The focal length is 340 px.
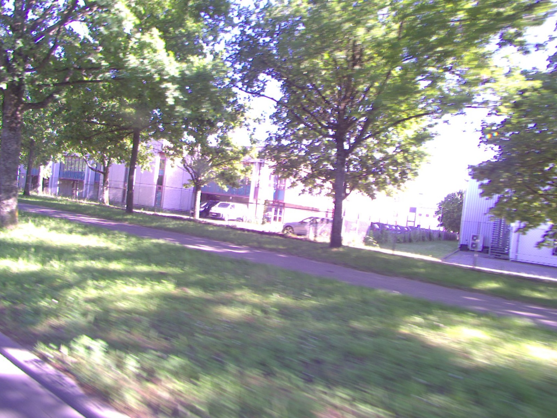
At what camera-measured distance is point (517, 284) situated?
923 cm

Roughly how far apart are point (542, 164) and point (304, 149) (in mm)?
9874

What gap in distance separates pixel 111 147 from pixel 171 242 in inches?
530

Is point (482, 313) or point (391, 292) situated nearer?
point (482, 313)

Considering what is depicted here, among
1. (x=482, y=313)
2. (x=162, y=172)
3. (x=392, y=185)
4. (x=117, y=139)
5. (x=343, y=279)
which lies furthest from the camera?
(x=162, y=172)

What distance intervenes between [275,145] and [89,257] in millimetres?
12558

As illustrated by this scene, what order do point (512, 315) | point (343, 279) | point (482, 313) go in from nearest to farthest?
point (482, 313) → point (512, 315) → point (343, 279)

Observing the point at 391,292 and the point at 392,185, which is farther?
the point at 392,185

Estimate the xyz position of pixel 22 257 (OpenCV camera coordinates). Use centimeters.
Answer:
(-459, 84, 624)

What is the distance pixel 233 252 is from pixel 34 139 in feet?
75.4

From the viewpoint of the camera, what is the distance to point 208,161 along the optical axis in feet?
75.9

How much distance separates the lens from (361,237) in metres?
23.4

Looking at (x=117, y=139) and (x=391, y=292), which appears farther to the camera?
(x=117, y=139)

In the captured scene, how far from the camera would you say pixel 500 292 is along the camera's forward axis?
7967mm

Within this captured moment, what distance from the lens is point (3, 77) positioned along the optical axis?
331 inches

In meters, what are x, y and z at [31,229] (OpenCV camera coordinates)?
(-6.68, 0.53, 9.41)

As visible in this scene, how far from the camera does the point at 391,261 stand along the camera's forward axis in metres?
10.5

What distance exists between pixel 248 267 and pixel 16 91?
763 cm

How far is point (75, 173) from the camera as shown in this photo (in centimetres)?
5755

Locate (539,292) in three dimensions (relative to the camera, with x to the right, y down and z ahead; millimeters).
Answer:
(6559, 2026, 8460)

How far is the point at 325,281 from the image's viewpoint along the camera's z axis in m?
6.79

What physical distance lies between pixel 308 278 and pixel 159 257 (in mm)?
3258

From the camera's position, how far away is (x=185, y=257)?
772 cm
